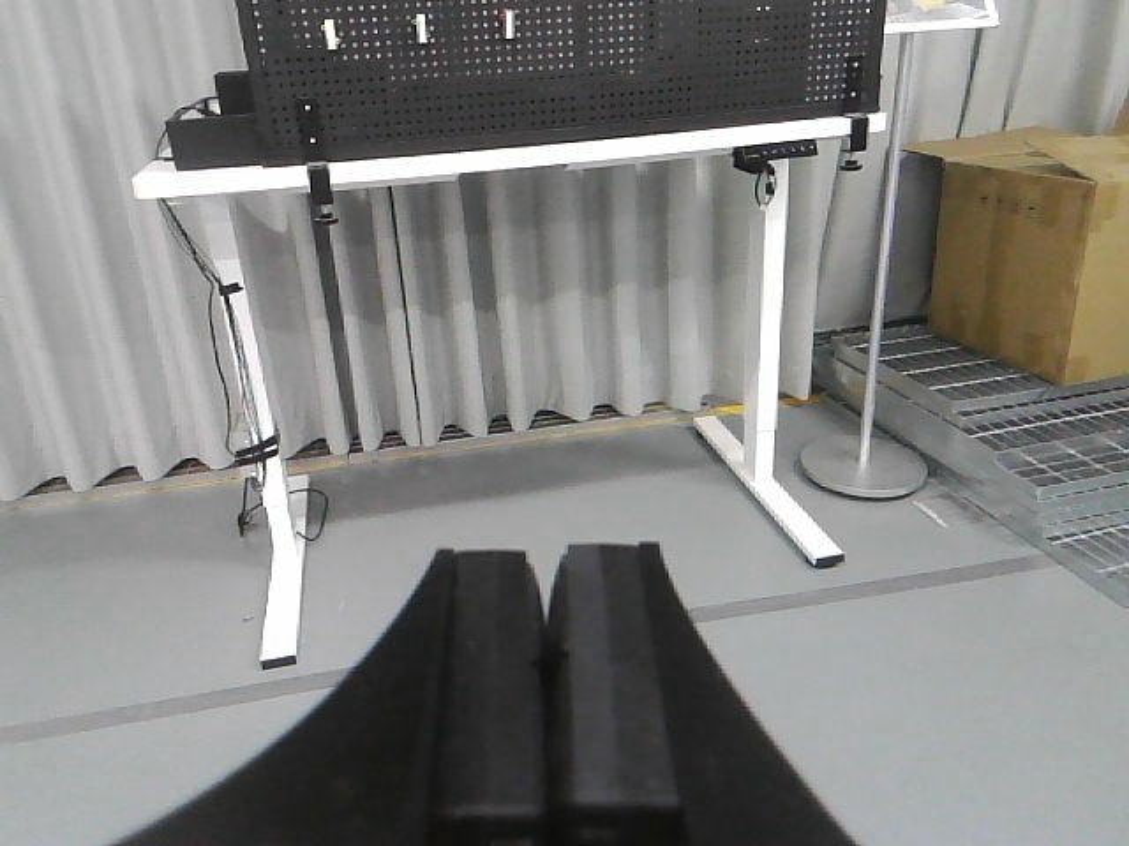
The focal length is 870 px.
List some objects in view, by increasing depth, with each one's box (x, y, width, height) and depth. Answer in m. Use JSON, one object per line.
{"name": "black pegboard panel", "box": [236, 0, 650, 162], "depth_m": 1.257}
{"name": "metal stand", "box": [296, 99, 60, 320], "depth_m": 1.257}
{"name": "cardboard box", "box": [910, 109, 219, 275], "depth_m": 1.913}
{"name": "metal stand", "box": [695, 160, 150, 408], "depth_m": 1.941}
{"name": "metal stand", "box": [799, 33, 129, 468], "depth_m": 1.990}

